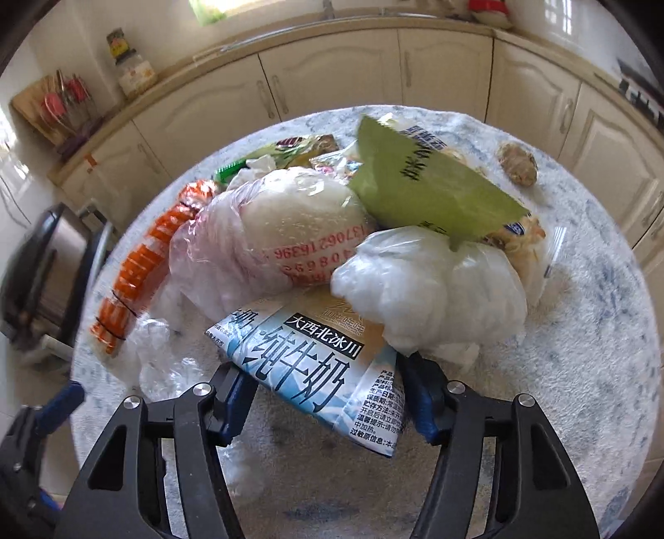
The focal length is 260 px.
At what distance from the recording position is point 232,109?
0.591 metres

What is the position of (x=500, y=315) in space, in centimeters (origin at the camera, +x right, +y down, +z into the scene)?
(6.4, 1.6, 7.7)

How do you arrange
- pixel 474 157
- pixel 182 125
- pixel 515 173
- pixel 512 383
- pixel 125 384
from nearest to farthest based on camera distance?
pixel 512 383, pixel 125 384, pixel 515 173, pixel 474 157, pixel 182 125

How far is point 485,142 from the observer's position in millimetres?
183

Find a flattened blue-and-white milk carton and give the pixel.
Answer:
[319, 365]

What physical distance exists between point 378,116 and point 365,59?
0.555 m

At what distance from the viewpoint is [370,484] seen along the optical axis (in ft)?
0.281

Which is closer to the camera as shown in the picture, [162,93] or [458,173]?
[458,173]

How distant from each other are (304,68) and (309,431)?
0.778 meters

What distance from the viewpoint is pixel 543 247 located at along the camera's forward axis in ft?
0.350

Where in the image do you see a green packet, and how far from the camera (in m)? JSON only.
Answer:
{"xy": [419, 182], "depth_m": 0.084}

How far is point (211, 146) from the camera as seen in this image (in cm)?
66.9

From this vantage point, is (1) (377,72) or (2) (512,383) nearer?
(2) (512,383)

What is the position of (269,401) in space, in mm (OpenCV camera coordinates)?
(-28, 65, 115)

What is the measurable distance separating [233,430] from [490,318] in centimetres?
9.6

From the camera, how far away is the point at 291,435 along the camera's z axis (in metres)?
0.105

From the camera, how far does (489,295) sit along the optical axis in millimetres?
77

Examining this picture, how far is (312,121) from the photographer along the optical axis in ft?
0.813

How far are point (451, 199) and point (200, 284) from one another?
117 millimetres
